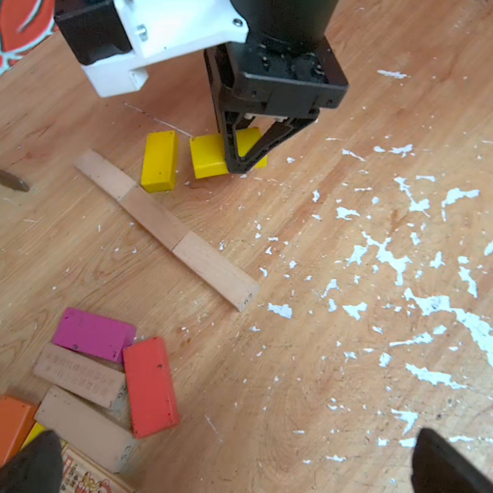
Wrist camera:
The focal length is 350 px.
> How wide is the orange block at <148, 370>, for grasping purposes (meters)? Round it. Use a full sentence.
The orange block at <148, 370> is roughly 0.03 m across.
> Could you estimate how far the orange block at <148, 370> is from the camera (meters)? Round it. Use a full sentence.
The orange block at <148, 370> appears at a camera distance of 0.26 m.
